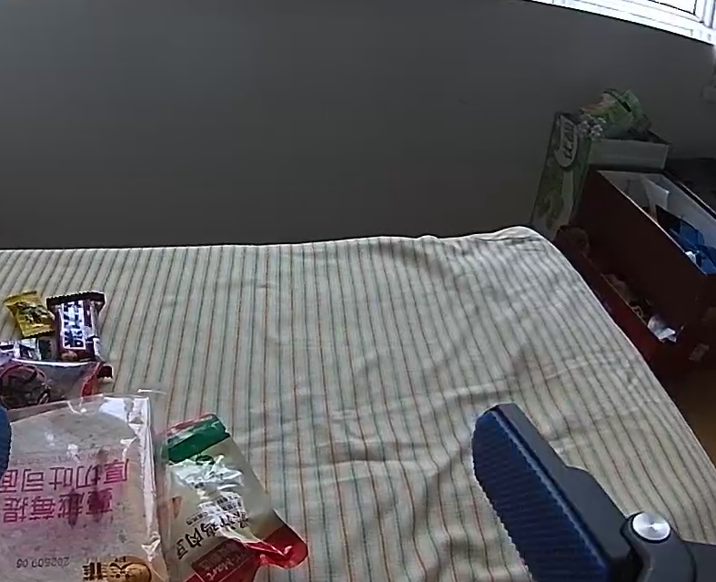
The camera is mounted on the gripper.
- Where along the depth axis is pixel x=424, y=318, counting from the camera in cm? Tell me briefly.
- Roughly 40.2 centimetres.
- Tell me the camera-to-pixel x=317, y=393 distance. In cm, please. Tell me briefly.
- Its depth is about 33.3 centimetres.
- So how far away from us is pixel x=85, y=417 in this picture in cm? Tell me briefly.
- It's 23.4 centimetres away.
